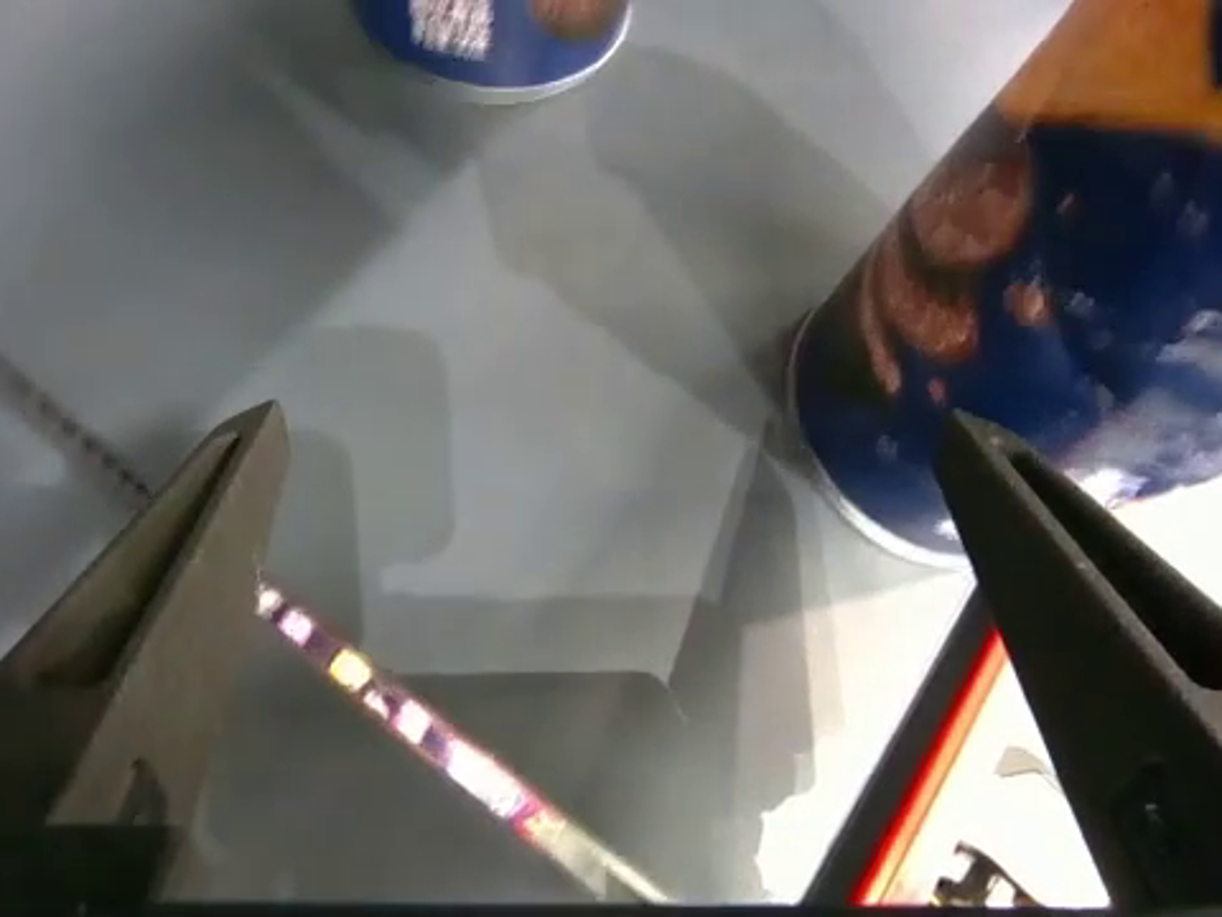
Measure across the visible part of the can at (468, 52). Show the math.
Actual size: about 5.3 cm
Edge pixels: (388, 52), (612, 52)
Size in pixels = 612 - 388 = 224 px
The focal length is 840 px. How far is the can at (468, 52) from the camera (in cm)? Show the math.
Depth = focal length * actual size / size in pixels = 840 * 5.3 / 224 = 19.9 cm
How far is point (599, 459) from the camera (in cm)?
17.0
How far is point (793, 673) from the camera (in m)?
0.159
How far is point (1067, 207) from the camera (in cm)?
10.0
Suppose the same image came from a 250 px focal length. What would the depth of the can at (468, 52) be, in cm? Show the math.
Depth = focal length * actual size / size in pixels = 250 * 5.3 / 224 = 5.9 cm
